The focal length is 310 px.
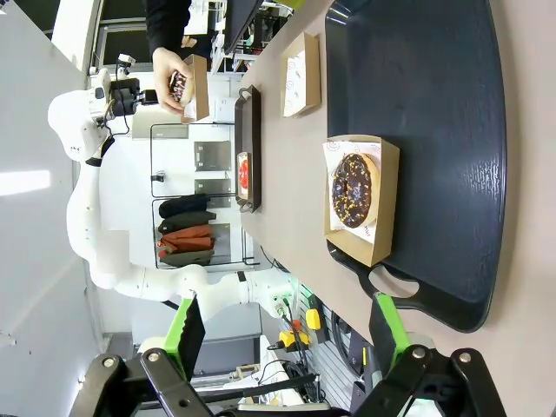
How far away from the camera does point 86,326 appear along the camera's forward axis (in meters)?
3.236

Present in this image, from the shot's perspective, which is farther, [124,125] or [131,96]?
[124,125]

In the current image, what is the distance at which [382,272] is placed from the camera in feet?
1.220

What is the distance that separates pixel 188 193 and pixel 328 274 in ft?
12.426

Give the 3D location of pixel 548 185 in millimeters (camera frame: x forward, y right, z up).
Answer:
(170, 198, 22)

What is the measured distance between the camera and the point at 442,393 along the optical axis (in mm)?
85

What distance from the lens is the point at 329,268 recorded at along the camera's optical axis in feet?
1.746

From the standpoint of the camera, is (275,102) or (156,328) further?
(156,328)

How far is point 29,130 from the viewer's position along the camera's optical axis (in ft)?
6.721

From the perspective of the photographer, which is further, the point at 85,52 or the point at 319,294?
the point at 85,52

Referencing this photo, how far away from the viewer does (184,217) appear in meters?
3.979

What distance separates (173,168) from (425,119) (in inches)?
157.20

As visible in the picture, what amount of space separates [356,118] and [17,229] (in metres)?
2.666

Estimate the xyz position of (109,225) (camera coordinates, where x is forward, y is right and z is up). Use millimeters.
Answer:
(3742, -2223, -129)

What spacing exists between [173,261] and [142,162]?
137.6 cm

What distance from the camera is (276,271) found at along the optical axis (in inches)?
43.96

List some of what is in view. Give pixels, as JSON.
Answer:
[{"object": "dark sprinkled donut", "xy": [176, 88]}]

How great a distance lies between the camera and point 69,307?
2.831m
